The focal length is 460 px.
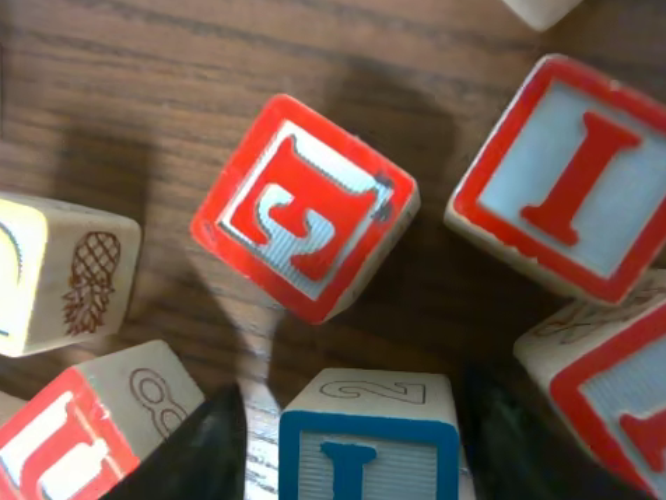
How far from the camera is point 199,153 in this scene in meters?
0.115

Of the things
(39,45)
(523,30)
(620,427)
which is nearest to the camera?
(620,427)

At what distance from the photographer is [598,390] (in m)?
0.067

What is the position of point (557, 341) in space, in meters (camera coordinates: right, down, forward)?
(0.040, 0.016, 0.080)

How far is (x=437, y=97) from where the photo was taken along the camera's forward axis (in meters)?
0.103

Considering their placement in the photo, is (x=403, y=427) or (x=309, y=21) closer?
(x=403, y=427)

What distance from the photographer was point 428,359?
10.2 cm

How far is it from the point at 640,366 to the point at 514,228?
0.027 meters

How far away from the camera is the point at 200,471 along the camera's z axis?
6.7cm

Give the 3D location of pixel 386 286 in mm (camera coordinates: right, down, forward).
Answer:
(12, 8, 105)

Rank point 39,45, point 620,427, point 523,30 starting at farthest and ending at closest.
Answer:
point 39,45, point 523,30, point 620,427

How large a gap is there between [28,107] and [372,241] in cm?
11.1

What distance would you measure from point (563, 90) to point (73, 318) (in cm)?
10.6

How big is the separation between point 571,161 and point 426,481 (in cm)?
5.5

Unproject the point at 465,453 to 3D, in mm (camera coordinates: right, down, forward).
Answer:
(27, 42, 93)

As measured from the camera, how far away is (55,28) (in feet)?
0.410

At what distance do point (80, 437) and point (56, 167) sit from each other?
2.94 inches

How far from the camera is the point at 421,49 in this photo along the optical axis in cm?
10.4

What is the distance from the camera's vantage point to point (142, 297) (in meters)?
0.117

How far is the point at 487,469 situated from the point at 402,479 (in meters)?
0.017

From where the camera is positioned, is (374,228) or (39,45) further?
(39,45)

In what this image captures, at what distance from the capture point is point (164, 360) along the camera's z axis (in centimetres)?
10.9

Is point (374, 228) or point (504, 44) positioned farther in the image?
point (504, 44)
